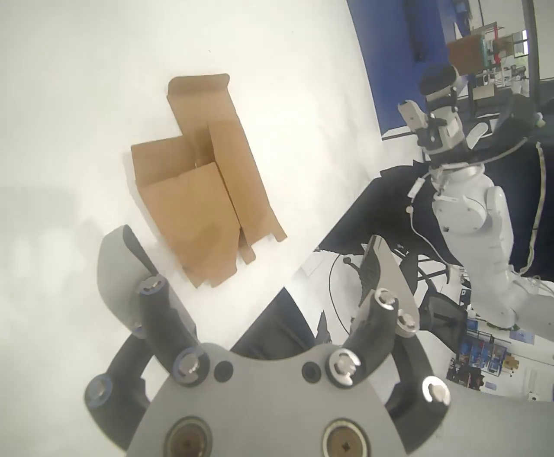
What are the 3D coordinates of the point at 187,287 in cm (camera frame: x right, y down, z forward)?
(-9.7, 7.0, 24.2)

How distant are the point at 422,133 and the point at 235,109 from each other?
0.951 feet

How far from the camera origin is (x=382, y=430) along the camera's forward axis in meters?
0.046

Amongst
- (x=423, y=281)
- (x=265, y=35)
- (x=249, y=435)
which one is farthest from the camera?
(x=423, y=281)

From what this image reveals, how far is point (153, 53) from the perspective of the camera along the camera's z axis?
20.2 centimetres

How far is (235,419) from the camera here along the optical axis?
0.047 metres

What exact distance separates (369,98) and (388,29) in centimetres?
14.9

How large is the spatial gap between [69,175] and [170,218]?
0.298ft

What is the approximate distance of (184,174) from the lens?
205mm

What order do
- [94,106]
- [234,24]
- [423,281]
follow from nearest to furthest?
[94,106] < [234,24] < [423,281]

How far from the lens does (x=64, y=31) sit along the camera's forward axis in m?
0.154

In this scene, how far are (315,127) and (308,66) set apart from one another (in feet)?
0.341

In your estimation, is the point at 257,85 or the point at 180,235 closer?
the point at 180,235

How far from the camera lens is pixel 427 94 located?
1.066ft

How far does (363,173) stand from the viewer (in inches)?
19.38

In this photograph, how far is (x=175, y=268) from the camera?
0.764 ft

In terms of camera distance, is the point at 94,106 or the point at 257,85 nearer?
the point at 94,106

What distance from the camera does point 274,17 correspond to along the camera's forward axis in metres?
0.297

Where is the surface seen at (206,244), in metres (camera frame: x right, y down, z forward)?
(-0.069, 0.018, 0.226)

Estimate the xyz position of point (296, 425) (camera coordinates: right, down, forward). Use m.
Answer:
(0.006, 0.046, 0.046)

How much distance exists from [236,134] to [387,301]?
238 millimetres

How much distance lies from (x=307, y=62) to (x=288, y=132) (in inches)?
5.51

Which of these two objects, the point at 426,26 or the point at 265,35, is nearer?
the point at 265,35
